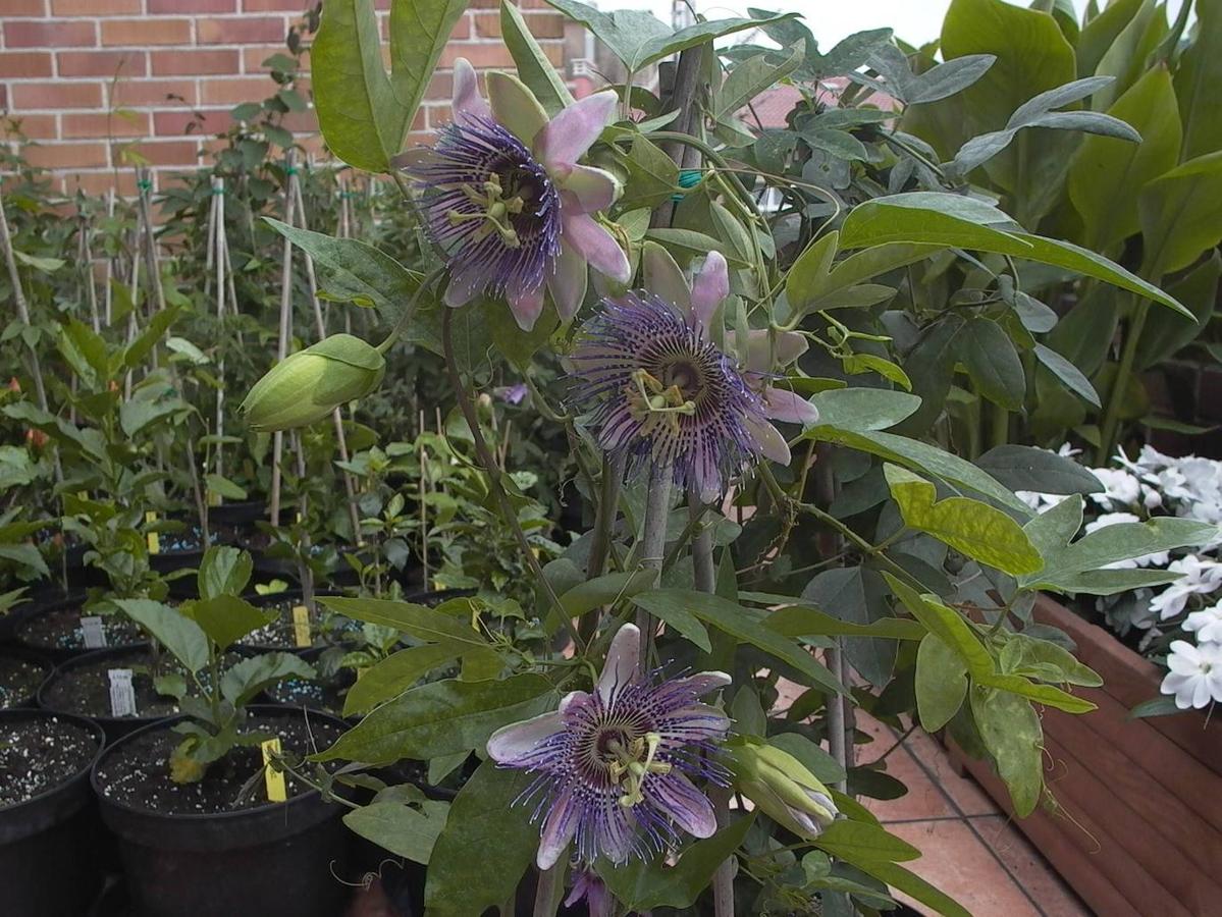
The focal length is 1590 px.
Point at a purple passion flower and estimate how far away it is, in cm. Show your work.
Location: (517, 196)
Edges: (464, 59), (561, 315)
Span in the image = sqrt((561 - 464)**2 + (315 - 59)**2) = 274 px
True span ~ 9.6 cm
Distance = focal length * true span / span in the image = 1590 * 9.6 / 274 = 55.7 cm
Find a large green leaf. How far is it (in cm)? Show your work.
Location: (978, 237)
Edges: (854, 208), (1186, 310)
Span in the image = sqrt((1186 - 854)**2 + (310 - 208)**2) = 347 px
True span ~ 11.5 cm
Distance = focal length * true span / span in the image = 1590 * 11.5 / 347 = 52.7 cm
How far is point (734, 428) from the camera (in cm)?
57.8
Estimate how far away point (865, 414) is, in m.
0.59
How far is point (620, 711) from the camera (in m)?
0.59
